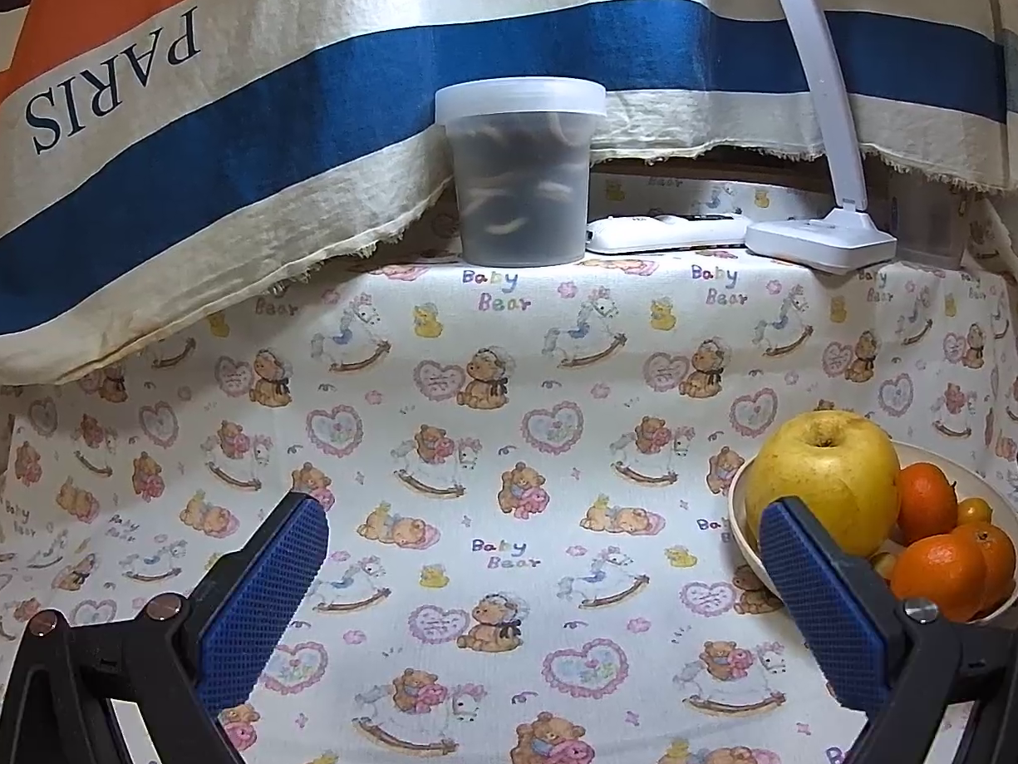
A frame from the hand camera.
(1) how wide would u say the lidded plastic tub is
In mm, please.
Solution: 80mm
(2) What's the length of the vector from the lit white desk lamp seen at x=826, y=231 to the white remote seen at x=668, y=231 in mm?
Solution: 114mm
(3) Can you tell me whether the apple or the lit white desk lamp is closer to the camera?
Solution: the apple
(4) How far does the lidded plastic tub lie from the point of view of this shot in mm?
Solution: 269mm
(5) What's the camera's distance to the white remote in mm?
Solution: 329mm
